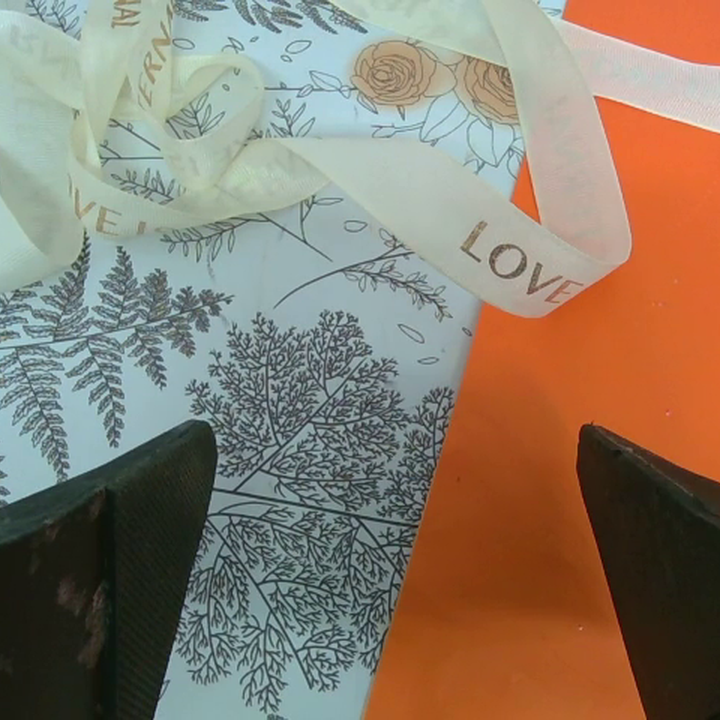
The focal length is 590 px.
Question: The paper at (695,330): left or right of the hand?
Answer: The paper at (695,330) lies to the gripper's right.

Question: After going 6 cm forward, am I still short of the paper at (695,330)?
Answer: nope

